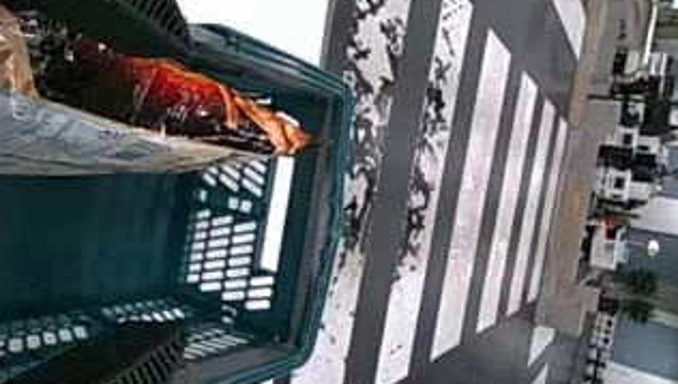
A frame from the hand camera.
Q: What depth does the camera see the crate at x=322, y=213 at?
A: 0.33 m.
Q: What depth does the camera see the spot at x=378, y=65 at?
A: 2.01 m.
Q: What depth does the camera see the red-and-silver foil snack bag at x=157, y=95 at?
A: 0.22 m.
